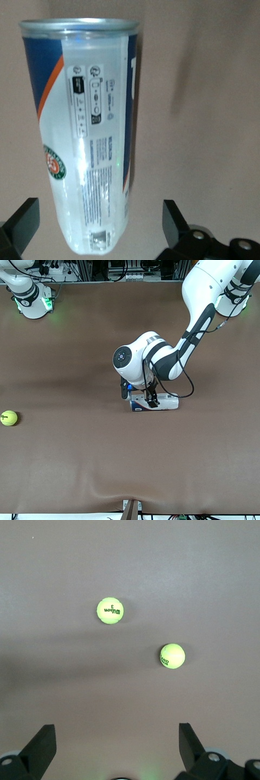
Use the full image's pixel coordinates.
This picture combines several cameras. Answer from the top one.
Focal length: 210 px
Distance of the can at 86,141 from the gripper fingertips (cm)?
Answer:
6.4
